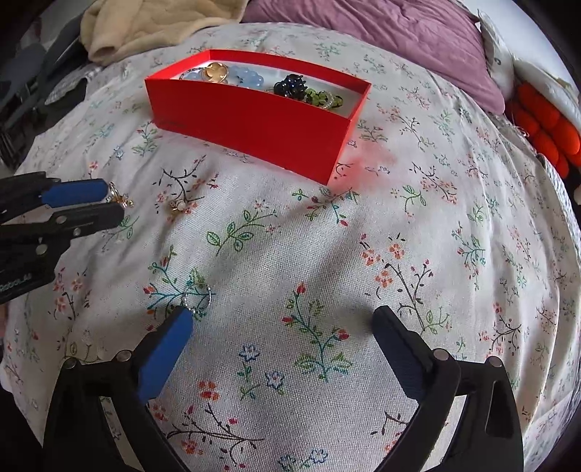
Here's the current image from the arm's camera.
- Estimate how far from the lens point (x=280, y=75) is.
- 168mm
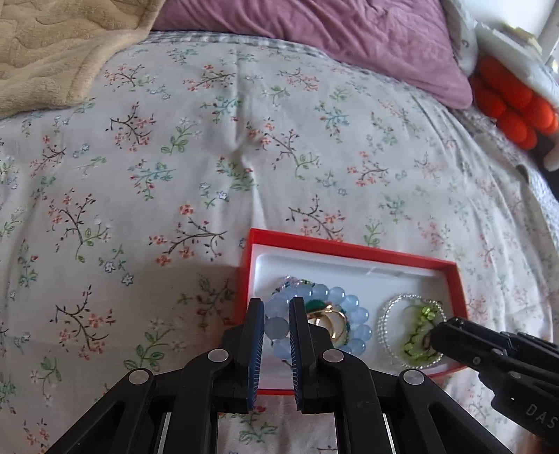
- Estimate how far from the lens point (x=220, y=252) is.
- 193mm
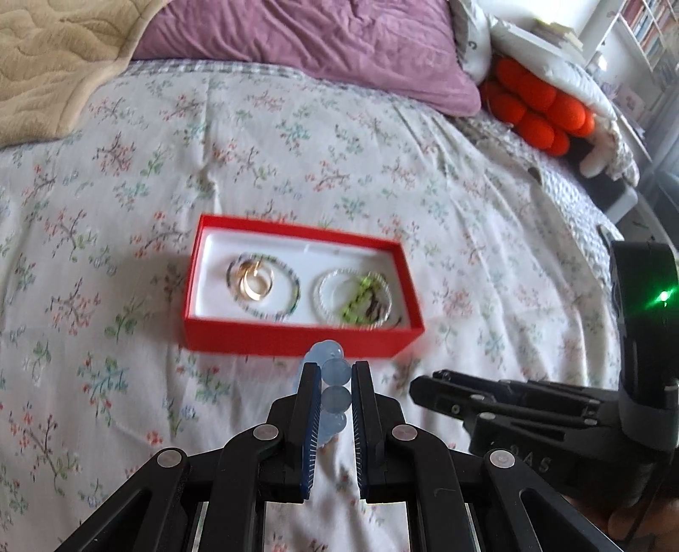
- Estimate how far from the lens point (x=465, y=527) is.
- 43mm
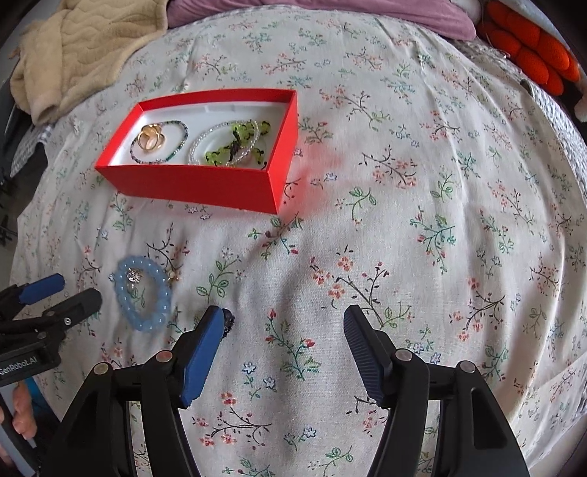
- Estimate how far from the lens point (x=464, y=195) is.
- 180mm
